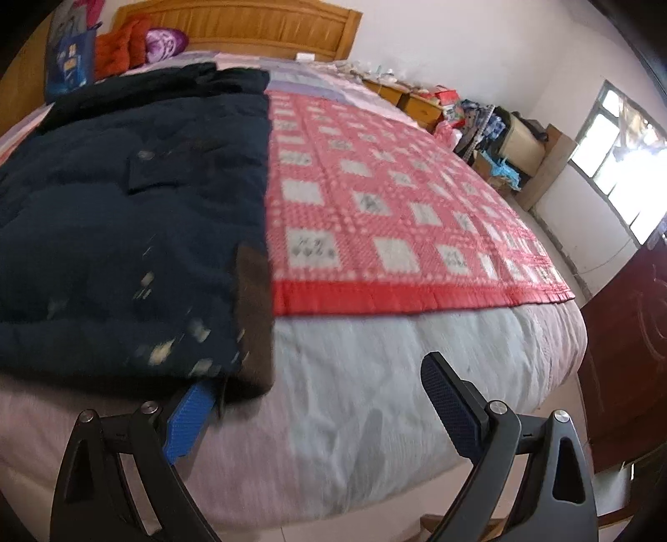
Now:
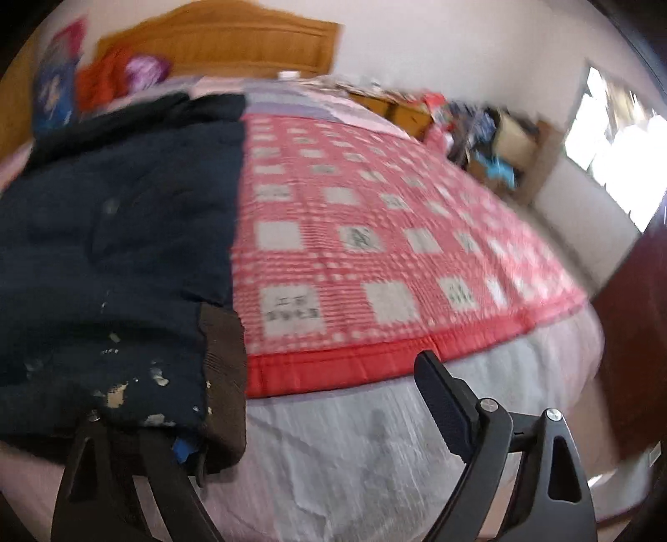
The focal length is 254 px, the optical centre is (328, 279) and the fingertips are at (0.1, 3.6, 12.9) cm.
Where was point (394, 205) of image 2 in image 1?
[402, 182]
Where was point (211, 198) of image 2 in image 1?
[248, 153]
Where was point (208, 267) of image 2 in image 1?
[244, 213]
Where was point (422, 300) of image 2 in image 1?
[423, 258]
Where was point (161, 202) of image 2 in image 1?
[196, 156]
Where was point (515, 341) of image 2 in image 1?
[504, 309]
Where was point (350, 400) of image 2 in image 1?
[360, 325]
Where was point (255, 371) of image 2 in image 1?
[280, 292]
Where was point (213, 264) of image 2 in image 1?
[249, 211]
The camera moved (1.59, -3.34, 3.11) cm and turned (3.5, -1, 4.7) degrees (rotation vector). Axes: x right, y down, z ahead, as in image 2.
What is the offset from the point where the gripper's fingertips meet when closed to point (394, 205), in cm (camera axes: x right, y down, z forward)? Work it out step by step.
In image 1: (402, 182)
Lens distortion: too large to triangulate
Depth ≈ 33.0 cm
Right of the camera ≈ 9.2 cm
Down from the camera ≈ -10.1 cm
Offset = (right, down, depth) - fingertips = (9.2, -10.1, 33.0) - (0.1, 3.6, 12.9) = (9.1, -13.7, 20.1) cm
Would closing now pinch that exact spot? no
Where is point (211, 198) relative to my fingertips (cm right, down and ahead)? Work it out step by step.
In image 1: (248, 153)
Lens distortion: large, but it mostly cancels out here
Corrected for the turn = (248, 153) rotated by (-3.5, 1, -4.7) degrees = (246, 179)
Parallax in x = 246 - 211 = 35 px
Pixels from centre = 246 - 328 = -82 px
Depth = (focal length × move right - pixels from centre × move ahead) / parallax = (254 × 1.59 - (-82) × 3.11) / 35 = (403.86 - (-255.02)) / 35 = 658.88 / 35 = 18.8 cm
Right of the camera ≈ -9.7 cm
Down from the camera ≈ -6.7 cm
Offset = (right, down, depth) - fingertips = (-9.7, -6.7, 18.8) - (0.1, 3.6, 12.9) = (-9.8, -10.3, 5.9) cm
Would closing now pinch that exact spot? no
